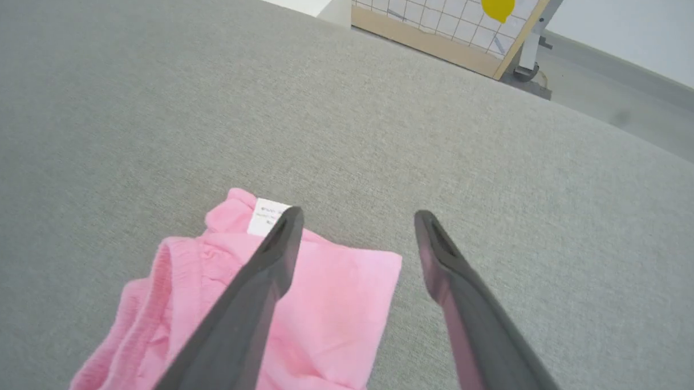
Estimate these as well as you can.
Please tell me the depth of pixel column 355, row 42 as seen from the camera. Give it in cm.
32.4
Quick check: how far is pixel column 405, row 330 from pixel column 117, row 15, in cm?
49.3
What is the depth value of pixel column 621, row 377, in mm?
194
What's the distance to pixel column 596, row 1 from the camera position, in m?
0.591
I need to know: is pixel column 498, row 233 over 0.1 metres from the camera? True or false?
true
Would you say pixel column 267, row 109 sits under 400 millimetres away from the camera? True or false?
true
